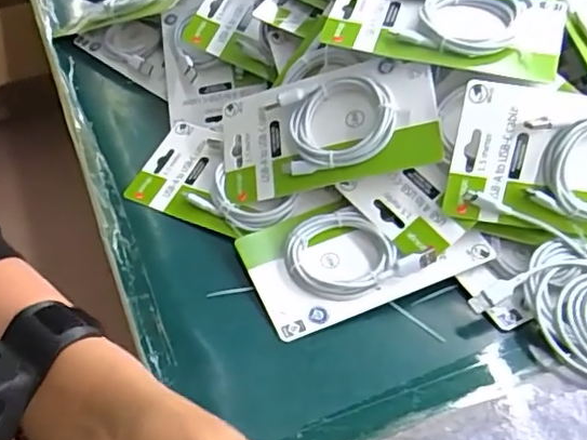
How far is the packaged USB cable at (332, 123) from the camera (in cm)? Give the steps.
Opposite edges: (223, 151), (436, 104)
Physical span ≈ 17.7 cm
Span in the image = √((436 − 223)² + (151 − 104)²) = 218 px
Focal length ≈ 620 px
Depth = focal length × physical span / span in the image = 620 × 17.7 / 218 = 50.3 cm
